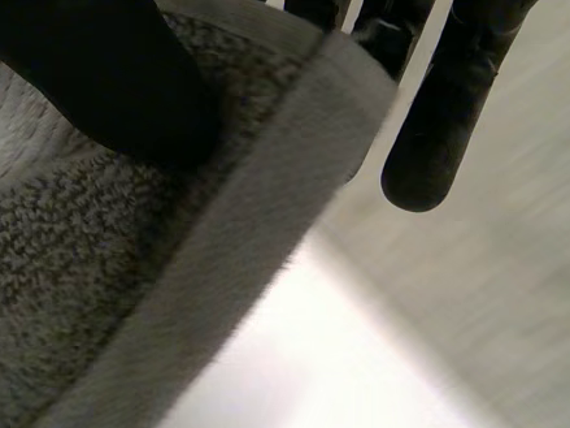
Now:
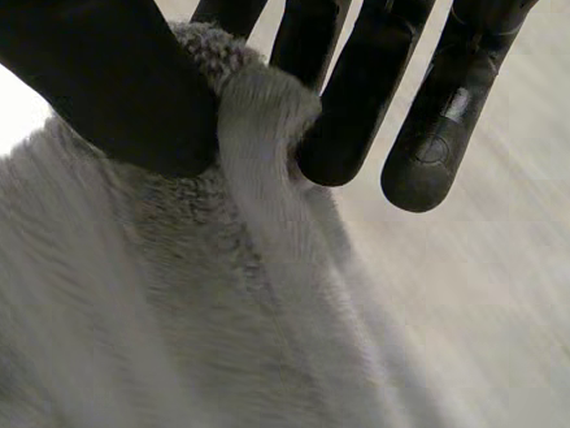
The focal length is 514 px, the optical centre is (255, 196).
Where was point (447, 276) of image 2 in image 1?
out of view
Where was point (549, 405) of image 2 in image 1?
out of view
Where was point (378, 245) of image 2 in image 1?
[559, 305]
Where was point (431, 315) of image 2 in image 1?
out of view
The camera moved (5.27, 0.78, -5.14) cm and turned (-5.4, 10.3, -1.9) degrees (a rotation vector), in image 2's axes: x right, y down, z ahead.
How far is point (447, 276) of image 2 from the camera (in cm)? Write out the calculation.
Match in image 1: out of view, so can't triangulate
Depth by eye ≈ 56.0 cm
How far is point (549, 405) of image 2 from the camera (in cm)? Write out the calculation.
Match in image 1: out of view, so can't triangulate
Depth by eye ≈ 54.3 cm
